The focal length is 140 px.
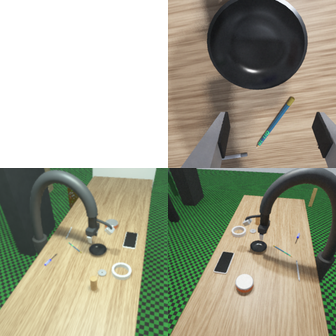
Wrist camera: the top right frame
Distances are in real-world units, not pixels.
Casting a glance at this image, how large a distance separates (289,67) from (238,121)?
0.433ft

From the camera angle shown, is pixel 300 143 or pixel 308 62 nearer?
pixel 308 62

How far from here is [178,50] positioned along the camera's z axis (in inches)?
6.87

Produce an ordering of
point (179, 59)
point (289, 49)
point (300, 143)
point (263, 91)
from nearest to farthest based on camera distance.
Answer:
point (289, 49) → point (179, 59) → point (263, 91) → point (300, 143)

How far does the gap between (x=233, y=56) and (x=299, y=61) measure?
7.5cm

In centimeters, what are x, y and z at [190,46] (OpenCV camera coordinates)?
(-7.1, -4.3, 17.1)

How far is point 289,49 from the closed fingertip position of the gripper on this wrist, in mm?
90

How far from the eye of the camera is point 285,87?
201 mm

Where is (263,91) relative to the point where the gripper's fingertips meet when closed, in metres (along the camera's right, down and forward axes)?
(0.002, -0.015, 0.102)

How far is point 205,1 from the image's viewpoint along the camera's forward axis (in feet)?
0.47

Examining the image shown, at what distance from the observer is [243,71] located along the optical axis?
179 mm

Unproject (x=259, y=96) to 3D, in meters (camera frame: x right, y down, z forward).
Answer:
(0.011, 0.018, 0.211)

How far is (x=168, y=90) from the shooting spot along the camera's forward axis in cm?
21.0

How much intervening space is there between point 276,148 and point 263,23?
0.787 ft

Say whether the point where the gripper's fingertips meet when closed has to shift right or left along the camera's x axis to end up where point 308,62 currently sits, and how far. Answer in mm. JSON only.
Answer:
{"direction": "right", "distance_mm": 57}

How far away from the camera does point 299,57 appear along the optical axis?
0.509 ft

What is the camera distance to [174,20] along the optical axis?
15.5 cm

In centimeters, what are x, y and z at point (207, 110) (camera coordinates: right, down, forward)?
(-6.9, 4.2, 23.1)

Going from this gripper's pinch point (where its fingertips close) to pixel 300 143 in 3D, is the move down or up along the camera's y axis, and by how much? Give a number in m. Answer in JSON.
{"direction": "down", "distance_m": 0.090}

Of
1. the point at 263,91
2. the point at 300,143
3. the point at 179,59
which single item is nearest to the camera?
the point at 179,59

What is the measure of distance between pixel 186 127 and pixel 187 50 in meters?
0.14

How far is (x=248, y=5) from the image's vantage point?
0.440ft

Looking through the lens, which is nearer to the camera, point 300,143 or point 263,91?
point 263,91

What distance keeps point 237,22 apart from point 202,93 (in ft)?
0.38

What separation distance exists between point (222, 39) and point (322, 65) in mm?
125

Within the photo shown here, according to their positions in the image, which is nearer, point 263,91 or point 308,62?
point 308,62

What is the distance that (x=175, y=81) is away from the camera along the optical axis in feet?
0.66
